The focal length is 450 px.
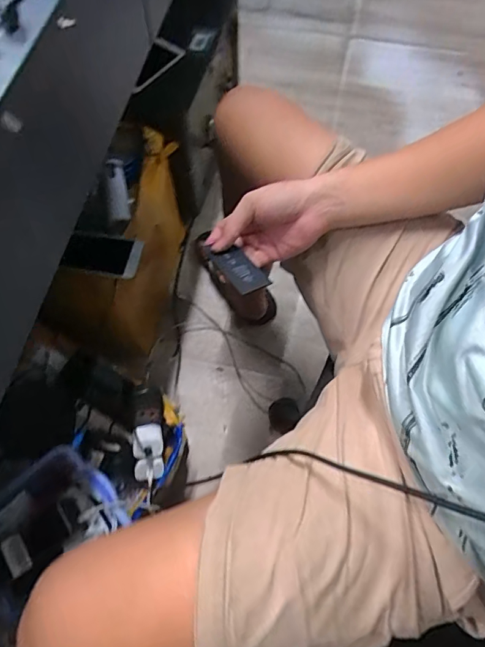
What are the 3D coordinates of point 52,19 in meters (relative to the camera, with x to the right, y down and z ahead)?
(-0.148, -0.237, 0.354)

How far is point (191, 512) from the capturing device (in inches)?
17.43

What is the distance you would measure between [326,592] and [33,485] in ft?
1.60

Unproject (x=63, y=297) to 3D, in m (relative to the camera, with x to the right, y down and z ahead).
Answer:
(-0.293, -0.043, 0.746)

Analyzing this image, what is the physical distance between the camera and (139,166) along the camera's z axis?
84.9cm

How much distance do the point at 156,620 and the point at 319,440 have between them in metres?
0.22

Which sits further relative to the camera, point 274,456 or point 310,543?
point 274,456

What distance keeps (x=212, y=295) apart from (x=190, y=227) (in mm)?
181

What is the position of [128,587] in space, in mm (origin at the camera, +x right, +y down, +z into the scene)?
(-92, 213, 366)

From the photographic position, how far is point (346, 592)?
0.38 m

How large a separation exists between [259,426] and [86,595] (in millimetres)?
620

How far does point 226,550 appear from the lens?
37.5 cm

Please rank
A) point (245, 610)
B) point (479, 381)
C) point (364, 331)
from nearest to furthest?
1. point (479, 381)
2. point (245, 610)
3. point (364, 331)

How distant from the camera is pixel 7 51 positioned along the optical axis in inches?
14.42

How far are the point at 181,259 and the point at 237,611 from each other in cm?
84.2

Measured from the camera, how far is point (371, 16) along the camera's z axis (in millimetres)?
1367

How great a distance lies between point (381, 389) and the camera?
0.43 meters

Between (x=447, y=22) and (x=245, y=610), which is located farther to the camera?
(x=447, y=22)

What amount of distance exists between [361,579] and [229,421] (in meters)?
0.59

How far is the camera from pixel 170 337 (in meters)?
1.03

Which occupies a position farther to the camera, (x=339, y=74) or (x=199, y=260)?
(x=339, y=74)

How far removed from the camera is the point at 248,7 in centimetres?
133.2

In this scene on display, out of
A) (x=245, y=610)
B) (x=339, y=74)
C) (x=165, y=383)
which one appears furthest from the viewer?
(x=339, y=74)
